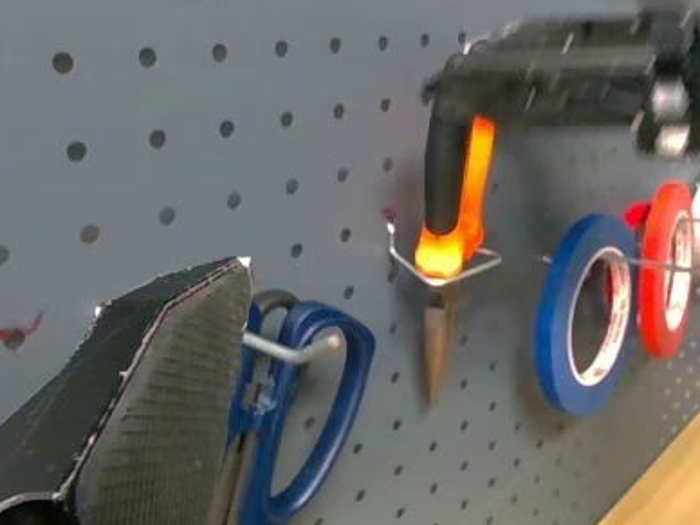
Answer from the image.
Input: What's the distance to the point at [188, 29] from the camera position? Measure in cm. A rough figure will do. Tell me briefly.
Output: The z-distance from the camera to the point at [188, 29] is 22 centimetres.
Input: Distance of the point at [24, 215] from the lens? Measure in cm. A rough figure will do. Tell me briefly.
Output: The z-distance from the camera to the point at [24, 215] is 20 centimetres.
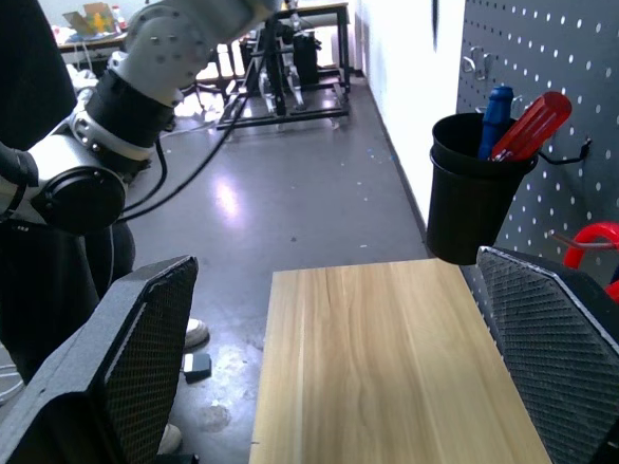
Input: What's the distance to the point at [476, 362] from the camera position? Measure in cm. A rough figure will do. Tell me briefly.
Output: The z-distance from the camera to the point at [476, 362] is 48 centimetres.
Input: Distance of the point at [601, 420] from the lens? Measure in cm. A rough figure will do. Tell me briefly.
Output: The z-distance from the camera to the point at [601, 420] is 6 centimetres.
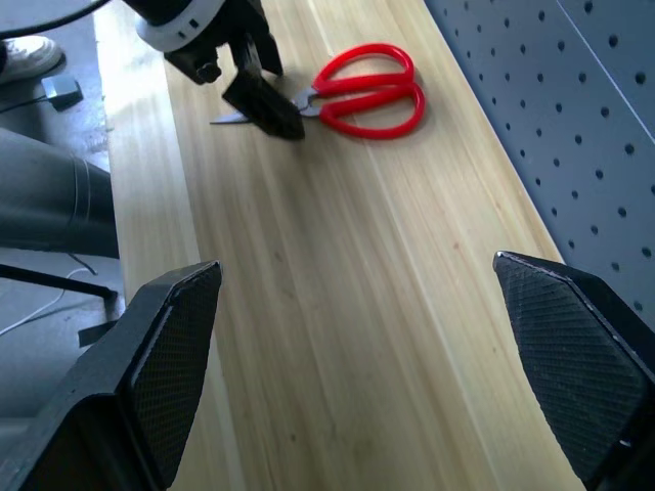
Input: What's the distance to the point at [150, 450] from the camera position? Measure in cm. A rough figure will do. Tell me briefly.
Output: The z-distance from the camera to the point at [150, 450] is 6 centimetres.
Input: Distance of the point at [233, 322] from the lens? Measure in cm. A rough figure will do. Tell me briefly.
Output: The z-distance from the camera to the point at [233, 322] is 26 centimetres.
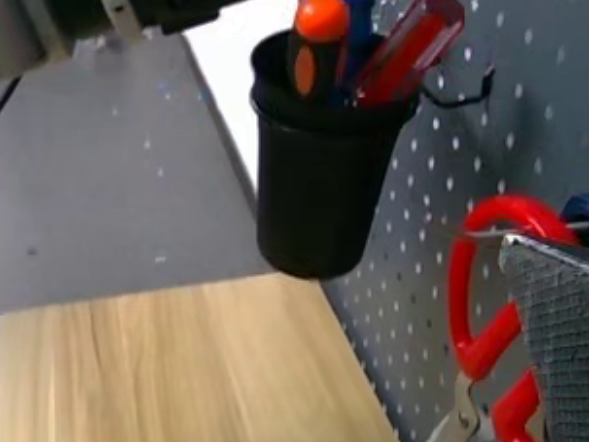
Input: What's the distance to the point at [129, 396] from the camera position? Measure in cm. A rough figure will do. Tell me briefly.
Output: The z-distance from the camera to the point at [129, 396] is 56 centimetres.
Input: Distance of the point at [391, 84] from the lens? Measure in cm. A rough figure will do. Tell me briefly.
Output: The z-distance from the camera to the point at [391, 84] is 36 centimetres.
